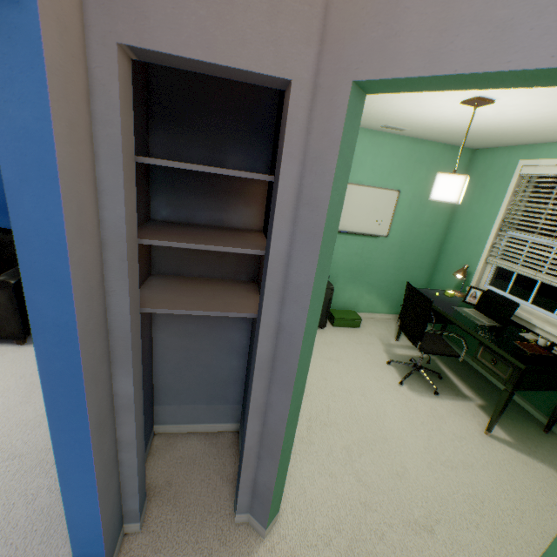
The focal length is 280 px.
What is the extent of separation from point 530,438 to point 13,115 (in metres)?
3.76

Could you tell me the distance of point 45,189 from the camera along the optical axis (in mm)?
676

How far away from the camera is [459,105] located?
2.08 m

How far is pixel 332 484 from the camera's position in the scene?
5.97 feet

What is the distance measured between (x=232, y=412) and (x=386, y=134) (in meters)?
3.45

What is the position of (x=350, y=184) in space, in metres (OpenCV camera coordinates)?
(0.90, -1.18, 3.51)

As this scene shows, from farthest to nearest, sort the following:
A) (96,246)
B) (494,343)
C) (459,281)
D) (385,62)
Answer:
(459,281), (494,343), (96,246), (385,62)

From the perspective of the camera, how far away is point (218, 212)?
152cm

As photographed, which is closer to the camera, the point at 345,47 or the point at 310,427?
the point at 345,47

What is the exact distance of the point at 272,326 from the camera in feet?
3.73

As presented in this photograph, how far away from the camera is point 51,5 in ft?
1.97

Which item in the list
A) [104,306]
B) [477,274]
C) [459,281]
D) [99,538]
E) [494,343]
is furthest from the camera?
[459,281]

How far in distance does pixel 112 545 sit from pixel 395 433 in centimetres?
199

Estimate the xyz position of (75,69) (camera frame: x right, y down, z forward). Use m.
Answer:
(-0.51, -0.53, 0.70)

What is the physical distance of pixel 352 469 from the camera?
1936 mm

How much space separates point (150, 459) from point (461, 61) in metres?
2.40

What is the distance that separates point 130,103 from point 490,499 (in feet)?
9.66

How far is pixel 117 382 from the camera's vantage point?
3.67 feet

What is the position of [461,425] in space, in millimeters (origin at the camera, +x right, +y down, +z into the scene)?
(1620, 1297, 2463)

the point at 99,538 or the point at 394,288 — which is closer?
the point at 99,538

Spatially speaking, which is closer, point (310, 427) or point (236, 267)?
point (236, 267)

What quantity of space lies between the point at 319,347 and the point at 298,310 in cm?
240

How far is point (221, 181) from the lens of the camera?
4.81 ft
